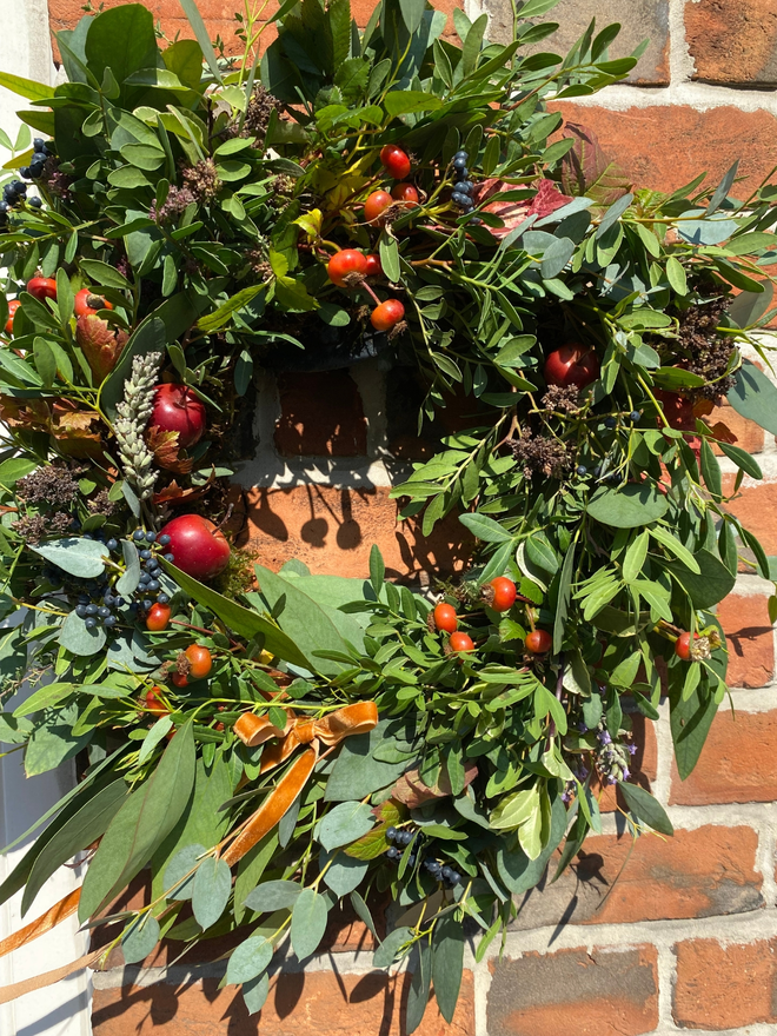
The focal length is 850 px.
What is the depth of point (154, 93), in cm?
38.2
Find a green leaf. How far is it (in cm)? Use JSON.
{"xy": [140, 824], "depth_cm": 36.6}
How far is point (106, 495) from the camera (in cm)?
39.5
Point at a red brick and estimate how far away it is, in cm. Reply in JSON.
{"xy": [650, 880], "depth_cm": 53.3}
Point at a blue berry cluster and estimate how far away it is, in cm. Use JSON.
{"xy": [412, 858], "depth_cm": 43.7}
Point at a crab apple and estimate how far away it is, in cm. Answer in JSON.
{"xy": [197, 546], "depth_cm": 41.0}
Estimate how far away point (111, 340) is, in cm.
39.0
